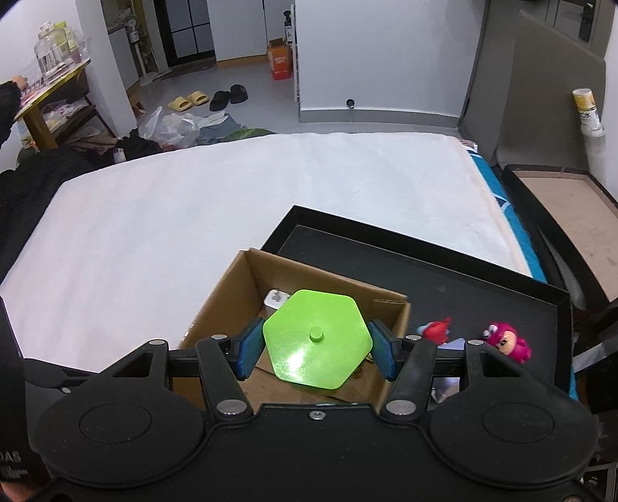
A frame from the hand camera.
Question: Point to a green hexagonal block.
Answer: (317, 340)

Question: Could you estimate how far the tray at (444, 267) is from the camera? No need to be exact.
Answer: roughly 34 cm

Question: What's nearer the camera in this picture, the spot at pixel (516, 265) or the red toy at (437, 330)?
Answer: the red toy at (437, 330)

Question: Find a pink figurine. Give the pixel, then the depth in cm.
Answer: (506, 342), 25 cm

